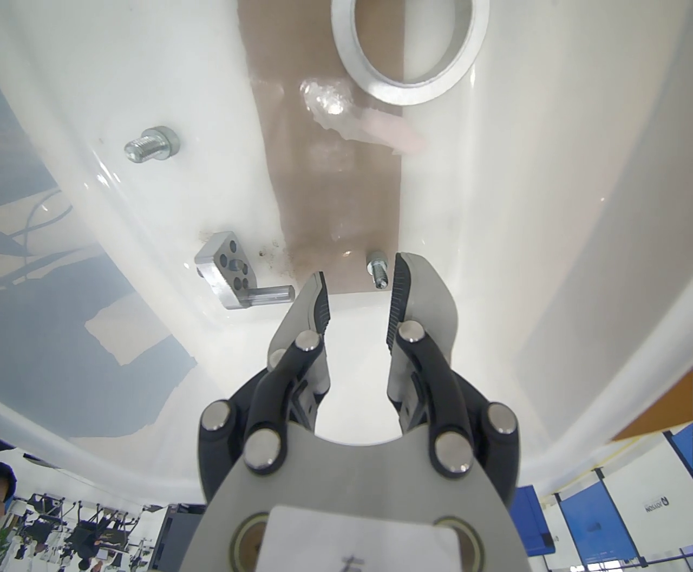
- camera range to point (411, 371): 3.2 inches
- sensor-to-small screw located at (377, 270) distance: 5.6 inches
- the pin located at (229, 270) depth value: 5.0 inches
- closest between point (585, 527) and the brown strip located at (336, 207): The brown strip located at (336, 207)
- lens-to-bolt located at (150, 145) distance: 3.7 inches
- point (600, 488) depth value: 110.8 inches
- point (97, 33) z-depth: 3.1 inches
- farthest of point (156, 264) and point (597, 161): Point (156, 264)
